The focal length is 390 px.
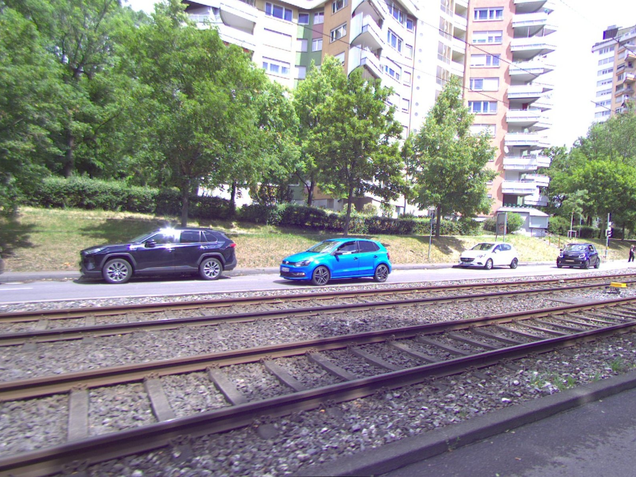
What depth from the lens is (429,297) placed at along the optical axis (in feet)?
31.0

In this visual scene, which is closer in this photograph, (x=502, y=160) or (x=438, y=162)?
(x=438, y=162)

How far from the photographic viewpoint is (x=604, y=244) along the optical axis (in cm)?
3572

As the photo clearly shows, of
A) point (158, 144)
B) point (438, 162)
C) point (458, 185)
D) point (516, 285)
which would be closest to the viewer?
point (516, 285)

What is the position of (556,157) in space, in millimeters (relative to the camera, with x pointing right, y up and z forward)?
(39428, 12921, 63097)

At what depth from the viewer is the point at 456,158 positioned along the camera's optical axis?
86.7 feet

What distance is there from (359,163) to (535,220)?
3018 cm

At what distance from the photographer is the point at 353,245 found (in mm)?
12799

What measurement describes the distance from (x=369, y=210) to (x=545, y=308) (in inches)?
841

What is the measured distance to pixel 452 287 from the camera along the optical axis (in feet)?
39.3

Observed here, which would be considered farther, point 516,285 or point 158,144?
point 158,144

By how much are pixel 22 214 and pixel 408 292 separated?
18917 millimetres

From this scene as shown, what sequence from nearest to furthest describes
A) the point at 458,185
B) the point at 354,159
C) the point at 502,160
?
the point at 354,159
the point at 458,185
the point at 502,160

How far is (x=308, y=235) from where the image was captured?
22.2 metres

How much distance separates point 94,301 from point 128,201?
664 inches

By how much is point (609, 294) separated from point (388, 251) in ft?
22.2

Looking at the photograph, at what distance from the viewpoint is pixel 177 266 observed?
490 inches

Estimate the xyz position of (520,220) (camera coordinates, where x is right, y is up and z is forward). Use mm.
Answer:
(23283, 2020, 43927)

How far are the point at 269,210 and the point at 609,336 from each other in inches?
847

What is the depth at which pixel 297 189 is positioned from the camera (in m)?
42.0

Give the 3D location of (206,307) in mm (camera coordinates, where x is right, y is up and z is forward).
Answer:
(-2207, -1316, 7866)

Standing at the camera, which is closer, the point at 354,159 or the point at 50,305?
the point at 50,305

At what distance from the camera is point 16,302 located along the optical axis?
724 centimetres
